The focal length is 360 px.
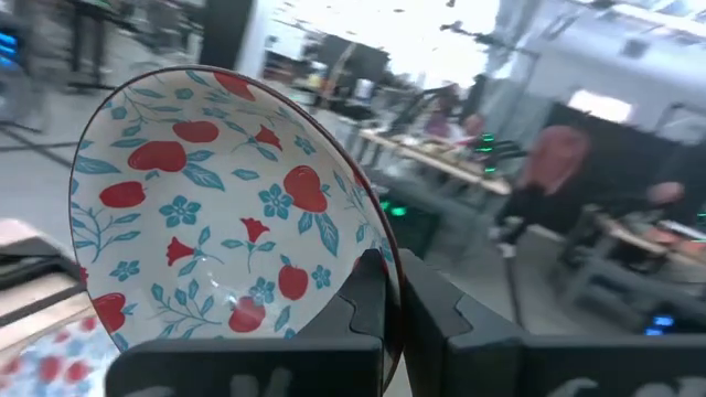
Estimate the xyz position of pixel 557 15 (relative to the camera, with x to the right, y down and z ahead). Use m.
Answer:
(1.852, -1.684, 3.231)

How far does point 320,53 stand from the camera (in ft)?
10.262

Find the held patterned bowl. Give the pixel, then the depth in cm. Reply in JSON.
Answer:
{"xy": [221, 210], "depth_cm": 14.8}

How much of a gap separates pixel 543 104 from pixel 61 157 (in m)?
4.011

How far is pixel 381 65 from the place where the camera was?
3029mm

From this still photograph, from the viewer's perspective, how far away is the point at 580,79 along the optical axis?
3.263 metres

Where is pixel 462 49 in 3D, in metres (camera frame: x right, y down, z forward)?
(1.025, -1.435, 3.373)

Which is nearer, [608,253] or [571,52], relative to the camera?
[608,253]

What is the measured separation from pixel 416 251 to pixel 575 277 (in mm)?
1400

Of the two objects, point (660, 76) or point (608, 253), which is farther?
point (660, 76)

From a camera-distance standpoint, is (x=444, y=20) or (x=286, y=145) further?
(x=444, y=20)

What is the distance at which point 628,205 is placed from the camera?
304.8 centimetres

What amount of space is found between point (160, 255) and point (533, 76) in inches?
150.31

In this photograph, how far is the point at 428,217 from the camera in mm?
2737

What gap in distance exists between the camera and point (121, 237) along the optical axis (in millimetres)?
142

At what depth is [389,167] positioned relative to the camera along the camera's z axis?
3.351m

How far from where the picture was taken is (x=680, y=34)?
304.1 centimetres

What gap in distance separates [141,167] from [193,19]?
218.26 inches
